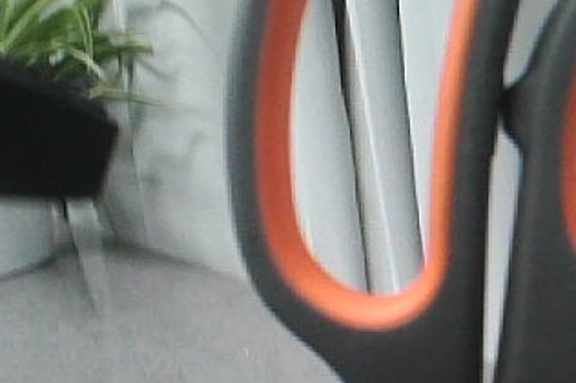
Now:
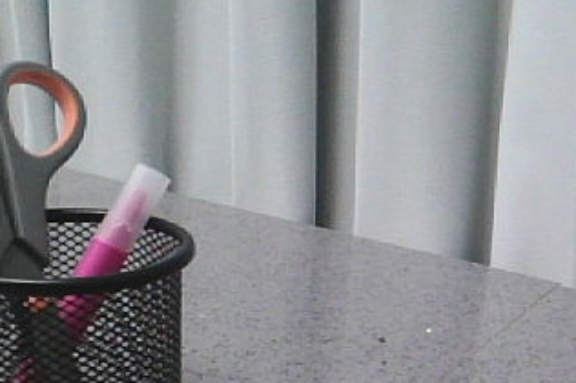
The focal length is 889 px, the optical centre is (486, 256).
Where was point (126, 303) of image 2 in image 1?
out of view
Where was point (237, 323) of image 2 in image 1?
out of view
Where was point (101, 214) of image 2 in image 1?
out of view
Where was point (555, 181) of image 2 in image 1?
out of view
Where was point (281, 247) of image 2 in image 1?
out of view
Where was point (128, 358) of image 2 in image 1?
out of view
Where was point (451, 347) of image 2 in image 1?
out of view
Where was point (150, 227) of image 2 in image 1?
out of view
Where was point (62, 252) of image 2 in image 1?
out of view
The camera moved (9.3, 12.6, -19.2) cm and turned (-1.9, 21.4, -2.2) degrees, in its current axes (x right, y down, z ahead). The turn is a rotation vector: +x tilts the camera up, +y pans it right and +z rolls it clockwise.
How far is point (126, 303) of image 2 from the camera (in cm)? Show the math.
In image 1: out of view, so can't triangulate
Depth ≈ 32.1 cm
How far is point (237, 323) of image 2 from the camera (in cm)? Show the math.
In image 1: out of view, so can't triangulate
Depth ≈ 51.6 cm
